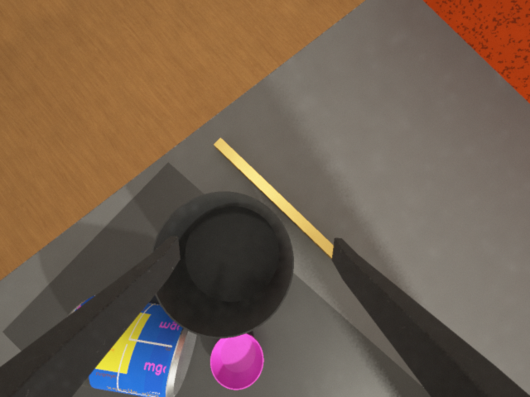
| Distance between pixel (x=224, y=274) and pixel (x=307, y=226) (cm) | 11.5 |
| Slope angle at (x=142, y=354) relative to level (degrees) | 18 |
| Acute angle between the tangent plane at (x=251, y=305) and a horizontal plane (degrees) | 86 |
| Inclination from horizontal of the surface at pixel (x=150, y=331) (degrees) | 44 |
